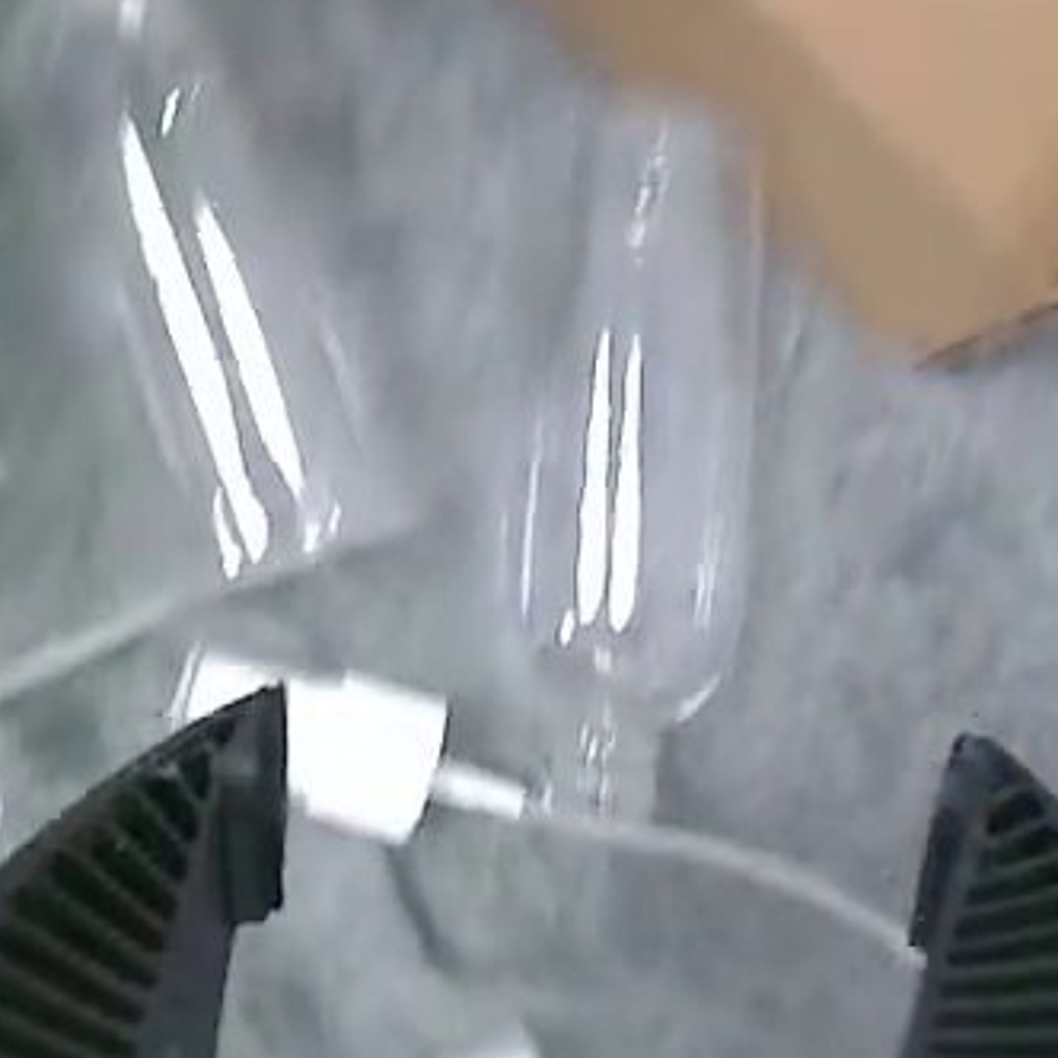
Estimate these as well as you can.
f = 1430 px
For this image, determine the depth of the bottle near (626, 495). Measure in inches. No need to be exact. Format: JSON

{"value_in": 10}

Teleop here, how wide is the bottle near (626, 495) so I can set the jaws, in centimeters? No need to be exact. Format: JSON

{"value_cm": 4}

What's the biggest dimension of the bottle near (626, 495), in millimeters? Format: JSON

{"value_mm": 123}

